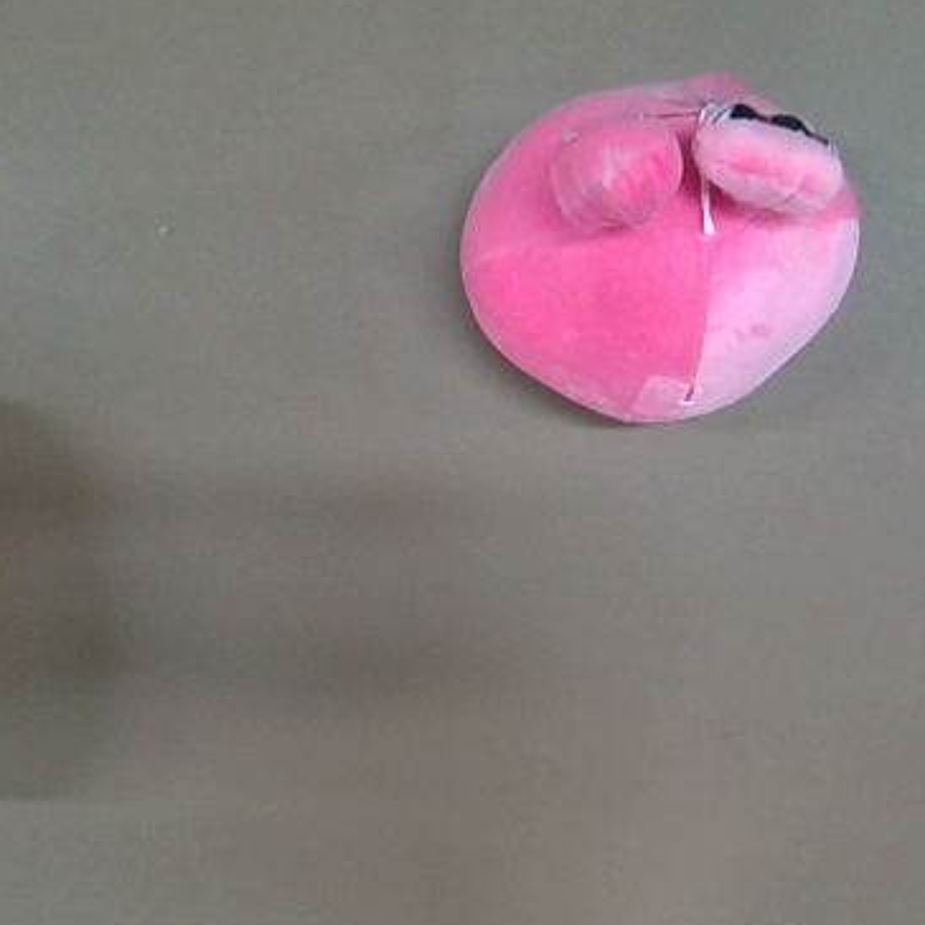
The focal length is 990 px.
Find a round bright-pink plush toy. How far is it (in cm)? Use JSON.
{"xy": [659, 247], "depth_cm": 40.8}
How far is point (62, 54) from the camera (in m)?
0.53
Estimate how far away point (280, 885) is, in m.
0.65
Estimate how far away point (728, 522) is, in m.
0.58
